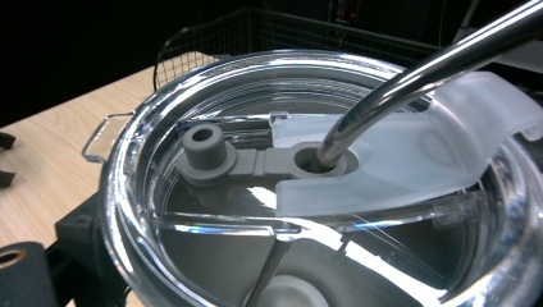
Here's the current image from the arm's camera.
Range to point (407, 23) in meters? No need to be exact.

In this image, the depth of point (407, 23) is roughly 1.59 meters.

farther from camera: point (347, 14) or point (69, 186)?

When point (347, 14) and point (69, 186) are compared by camera distance, the farther is point (347, 14).

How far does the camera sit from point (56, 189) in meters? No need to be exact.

The depth at point (56, 189) is 0.37 meters.

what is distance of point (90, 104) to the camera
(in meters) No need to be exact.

Measured from the camera, point (90, 104) is 0.53 meters away.

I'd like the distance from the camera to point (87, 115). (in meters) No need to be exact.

From the lens, point (87, 115) is about 0.50 meters away.

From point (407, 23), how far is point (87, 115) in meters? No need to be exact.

The distance from point (407, 23) to point (87, 115) is 1.70 meters.

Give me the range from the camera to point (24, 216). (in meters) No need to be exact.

Point (24, 216) has a depth from the camera of 0.34 meters.

